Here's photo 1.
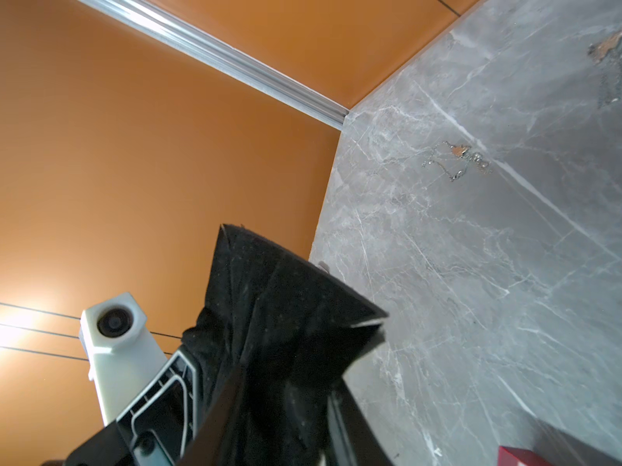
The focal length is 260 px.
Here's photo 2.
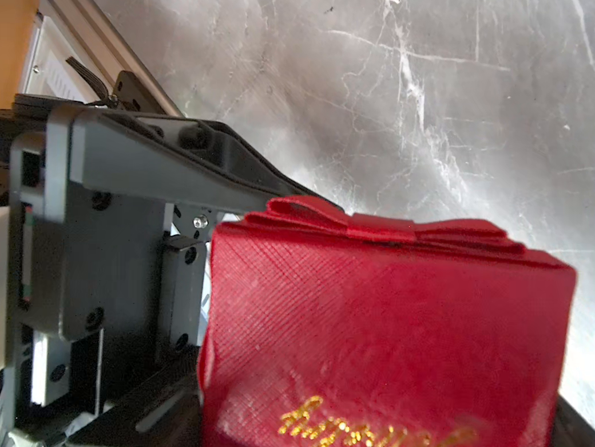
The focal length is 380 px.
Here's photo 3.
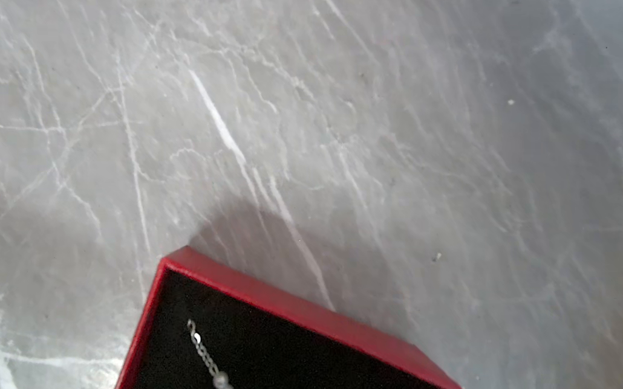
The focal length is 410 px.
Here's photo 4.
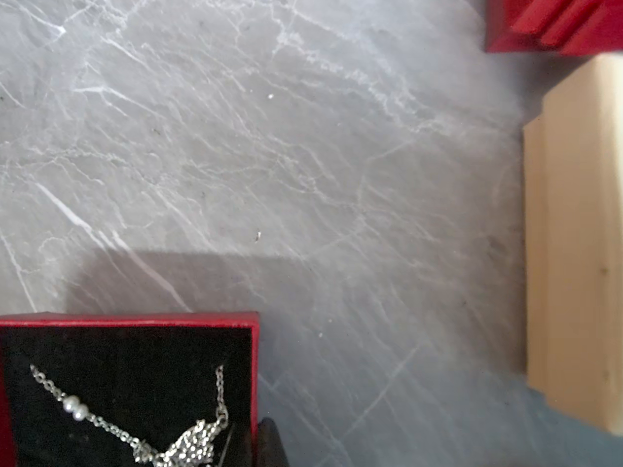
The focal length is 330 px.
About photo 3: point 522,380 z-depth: 14.2cm
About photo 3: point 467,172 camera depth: 14.0cm
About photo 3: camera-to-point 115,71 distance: 12.4cm
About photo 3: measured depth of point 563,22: 14.6cm
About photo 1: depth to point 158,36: 56.2cm
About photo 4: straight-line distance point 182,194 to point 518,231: 12.3cm
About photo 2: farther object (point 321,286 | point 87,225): Point 87,225
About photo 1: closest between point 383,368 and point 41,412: Point 383,368
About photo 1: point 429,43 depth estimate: 46.9cm
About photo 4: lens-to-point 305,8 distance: 14.1cm
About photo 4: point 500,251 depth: 12.9cm
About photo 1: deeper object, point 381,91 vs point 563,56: Point 381,91
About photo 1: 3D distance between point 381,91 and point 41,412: 91.2cm
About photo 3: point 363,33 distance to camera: 13.6cm
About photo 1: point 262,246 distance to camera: 9.3cm
